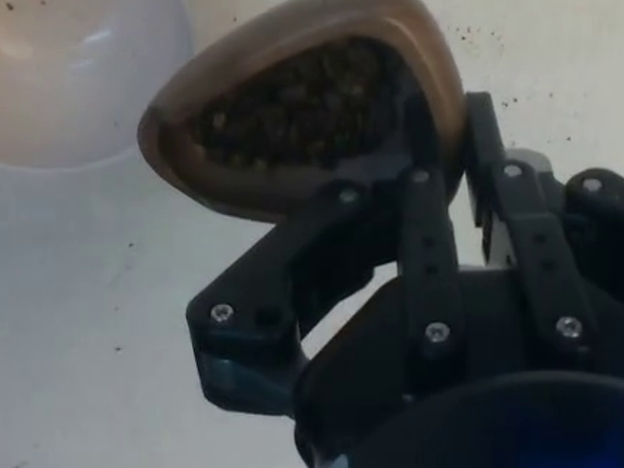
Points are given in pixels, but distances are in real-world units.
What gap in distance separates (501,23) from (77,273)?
0.259 m

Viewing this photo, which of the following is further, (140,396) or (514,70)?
(140,396)

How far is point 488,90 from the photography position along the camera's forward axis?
0.447m

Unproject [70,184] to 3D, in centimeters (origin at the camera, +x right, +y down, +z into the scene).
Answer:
(-12.2, -2.5, 44.8)

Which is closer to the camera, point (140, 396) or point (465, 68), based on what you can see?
point (465, 68)

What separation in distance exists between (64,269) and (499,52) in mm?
256

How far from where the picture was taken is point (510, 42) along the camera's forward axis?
432 millimetres

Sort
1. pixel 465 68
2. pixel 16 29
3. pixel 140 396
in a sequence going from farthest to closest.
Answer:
pixel 140 396
pixel 465 68
pixel 16 29

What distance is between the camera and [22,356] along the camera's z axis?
1.704 feet

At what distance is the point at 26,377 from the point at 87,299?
0.241ft

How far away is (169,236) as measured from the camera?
0.478 m

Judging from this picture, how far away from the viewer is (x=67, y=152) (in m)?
0.378

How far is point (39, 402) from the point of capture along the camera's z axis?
0.547 meters

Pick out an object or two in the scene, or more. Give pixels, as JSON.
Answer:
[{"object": "brown cup", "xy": [304, 98]}]

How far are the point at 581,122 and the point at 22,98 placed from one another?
28.0 cm

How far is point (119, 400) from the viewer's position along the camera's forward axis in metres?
0.556

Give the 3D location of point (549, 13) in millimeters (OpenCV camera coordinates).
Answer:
(114, -106, 425)

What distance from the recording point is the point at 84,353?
0.525 m
